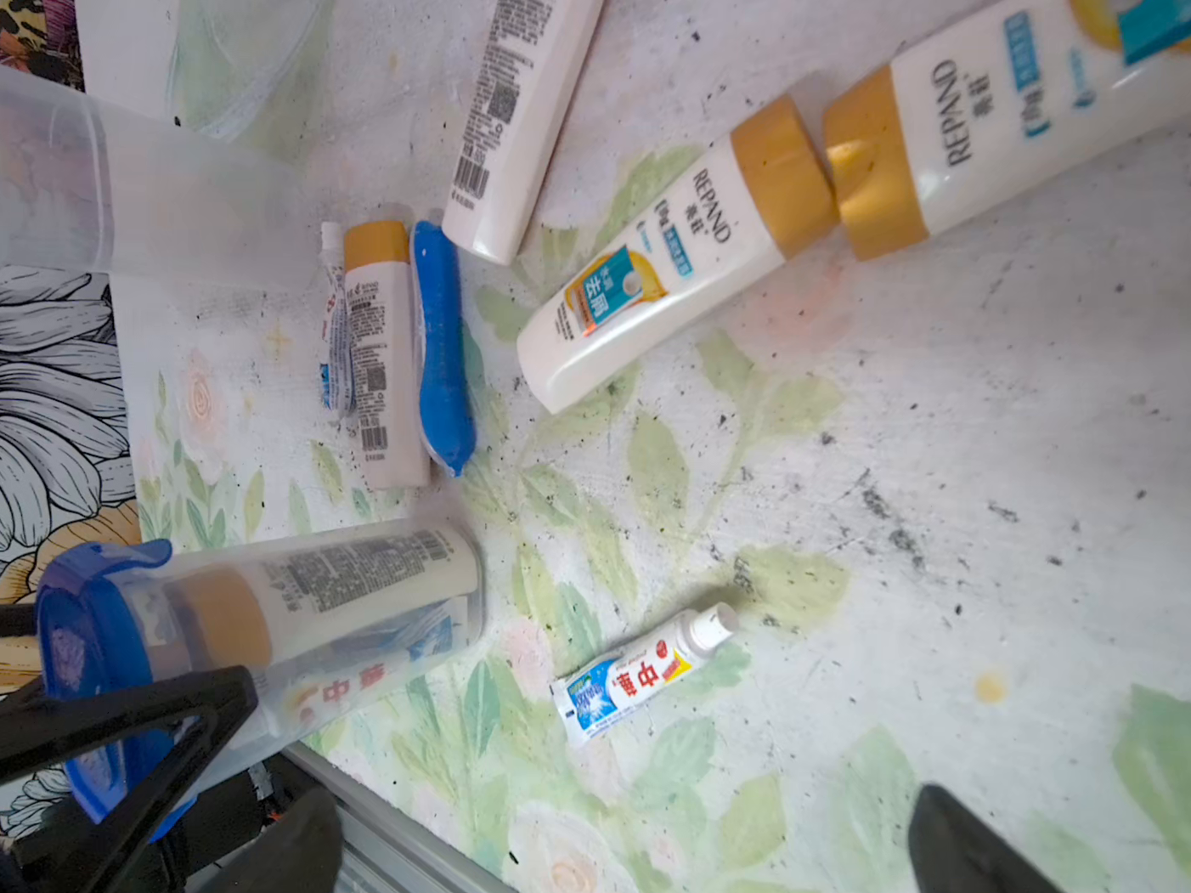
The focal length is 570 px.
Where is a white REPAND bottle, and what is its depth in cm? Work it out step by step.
Position in the image: (548, 5)
Endpoints: (476, 82), (566, 111)
Span in the image = √((566 − 476)² + (111 − 82)²) = 95 px
Real span ≈ 3.5 cm
Distance from the camera = focal length × real span / span in the image = 570 × 3.5 / 95 = 21.0 cm
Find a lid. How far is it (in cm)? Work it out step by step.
Position in the image: (775, 154)
Endpoints: (756, 113), (814, 241)
Span in the image = √((814 − 756)² + (241 − 113)²) = 141 px
Real span ≈ 3.9 cm
Distance from the camera = focal length × real span / span in the image = 570 × 3.9 / 141 = 15.8 cm
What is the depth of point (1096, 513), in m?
0.150
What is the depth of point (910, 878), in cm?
18.9
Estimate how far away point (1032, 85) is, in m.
0.127
